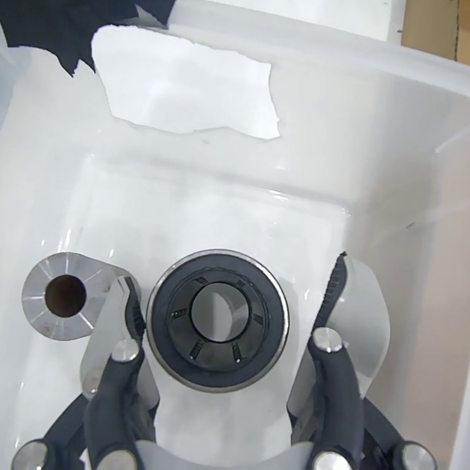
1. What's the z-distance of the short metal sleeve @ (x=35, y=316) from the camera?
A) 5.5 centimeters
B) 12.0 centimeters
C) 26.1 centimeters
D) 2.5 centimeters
B) 12.0 centimeters
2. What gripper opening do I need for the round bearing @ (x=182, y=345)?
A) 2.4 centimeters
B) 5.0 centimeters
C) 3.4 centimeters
B) 5.0 centimeters
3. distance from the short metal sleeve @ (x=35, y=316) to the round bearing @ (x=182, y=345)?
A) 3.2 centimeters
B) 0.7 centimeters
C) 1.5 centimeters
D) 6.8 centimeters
D) 6.8 centimeters
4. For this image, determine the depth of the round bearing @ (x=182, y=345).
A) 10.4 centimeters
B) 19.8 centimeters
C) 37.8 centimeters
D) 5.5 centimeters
A) 10.4 centimeters
